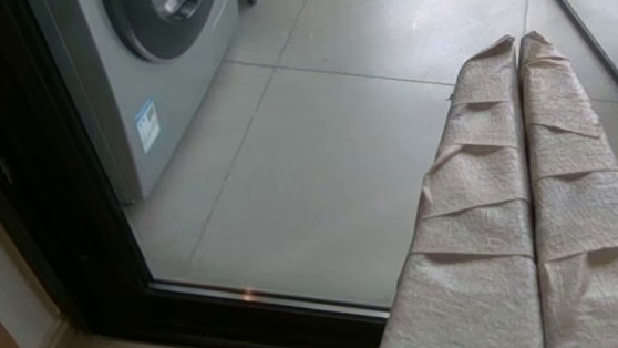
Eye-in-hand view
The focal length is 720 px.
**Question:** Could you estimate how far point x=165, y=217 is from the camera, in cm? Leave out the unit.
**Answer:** 145

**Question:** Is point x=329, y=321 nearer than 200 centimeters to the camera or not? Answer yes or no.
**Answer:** yes

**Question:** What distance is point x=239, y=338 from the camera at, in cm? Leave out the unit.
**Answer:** 124

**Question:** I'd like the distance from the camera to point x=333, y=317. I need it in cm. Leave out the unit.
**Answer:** 117

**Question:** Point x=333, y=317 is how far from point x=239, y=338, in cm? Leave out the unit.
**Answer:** 17

